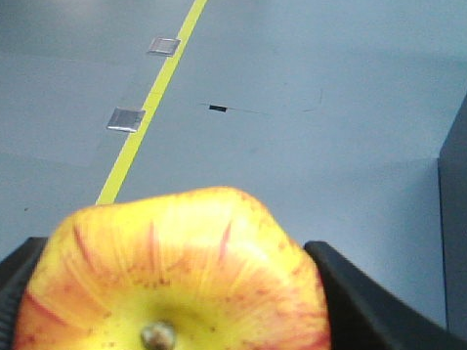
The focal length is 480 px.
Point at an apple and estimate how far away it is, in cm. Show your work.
Location: (179, 298)
Edges: (23, 295), (323, 295)
Size in pixels = 323 - 23 = 300 px
Real size: about 6.2 cm
Distance from the camera = focal length * real size / size in pixels = 480 * 6.2 / 300 = 9.9 cm
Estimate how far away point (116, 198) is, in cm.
151.2
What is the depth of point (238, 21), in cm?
210.0
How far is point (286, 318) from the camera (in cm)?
9.5
